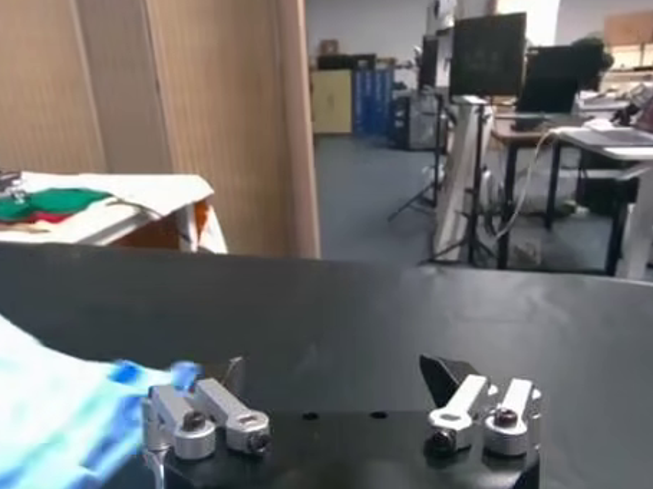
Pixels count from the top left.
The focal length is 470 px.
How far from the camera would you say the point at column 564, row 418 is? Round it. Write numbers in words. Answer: Thirty-seven centimetres.
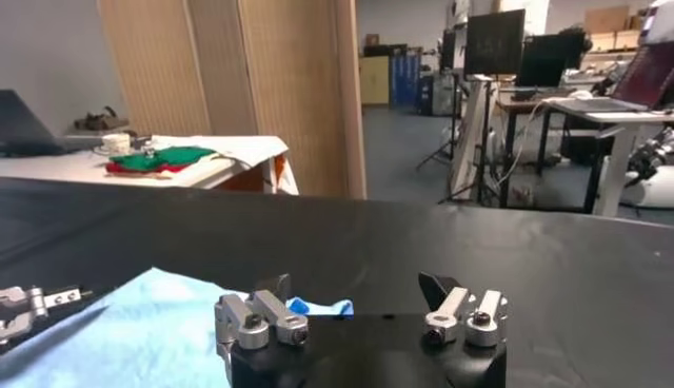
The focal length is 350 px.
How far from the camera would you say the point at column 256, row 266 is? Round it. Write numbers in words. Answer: Forty-nine centimetres.
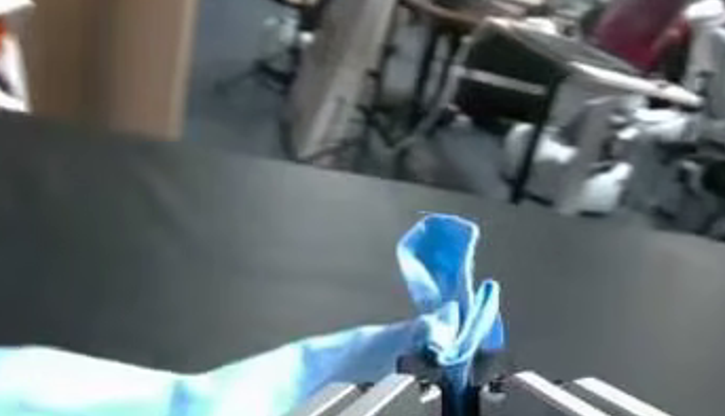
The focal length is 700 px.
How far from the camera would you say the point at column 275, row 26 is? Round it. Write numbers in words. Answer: Three hundred ninety-four centimetres.
